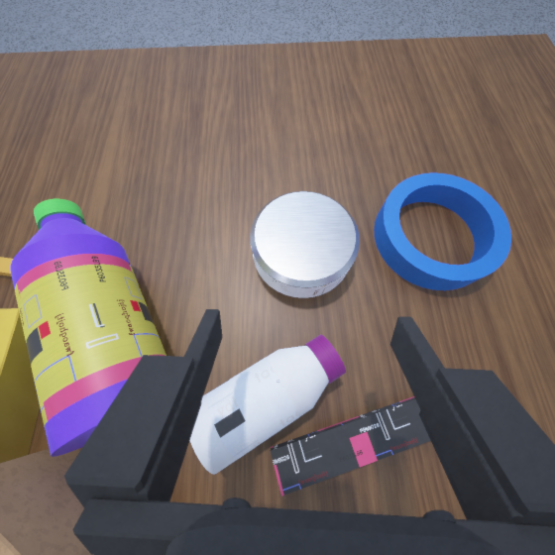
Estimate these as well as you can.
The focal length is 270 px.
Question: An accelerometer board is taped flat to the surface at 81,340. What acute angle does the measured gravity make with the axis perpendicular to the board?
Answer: 15°

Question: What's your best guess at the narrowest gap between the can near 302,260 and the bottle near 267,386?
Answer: 0.033 m

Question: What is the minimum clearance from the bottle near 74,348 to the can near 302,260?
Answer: 0.084 m

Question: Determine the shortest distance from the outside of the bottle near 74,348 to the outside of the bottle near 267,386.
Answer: 0.010 m

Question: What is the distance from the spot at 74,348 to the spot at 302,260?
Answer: 0.147 m

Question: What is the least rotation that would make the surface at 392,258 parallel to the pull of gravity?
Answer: 0°

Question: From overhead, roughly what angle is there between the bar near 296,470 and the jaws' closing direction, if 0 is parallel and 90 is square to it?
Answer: 19°

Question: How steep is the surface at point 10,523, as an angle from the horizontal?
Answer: 90°

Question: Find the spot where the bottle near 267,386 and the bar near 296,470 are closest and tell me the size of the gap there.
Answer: 0.010 m

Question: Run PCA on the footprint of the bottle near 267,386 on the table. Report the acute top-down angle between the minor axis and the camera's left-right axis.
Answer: 60°

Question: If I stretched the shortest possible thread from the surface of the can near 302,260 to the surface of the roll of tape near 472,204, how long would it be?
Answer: 0.025 m

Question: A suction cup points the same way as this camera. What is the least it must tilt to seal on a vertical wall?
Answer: 69°

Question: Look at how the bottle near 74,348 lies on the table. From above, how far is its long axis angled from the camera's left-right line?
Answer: 61°

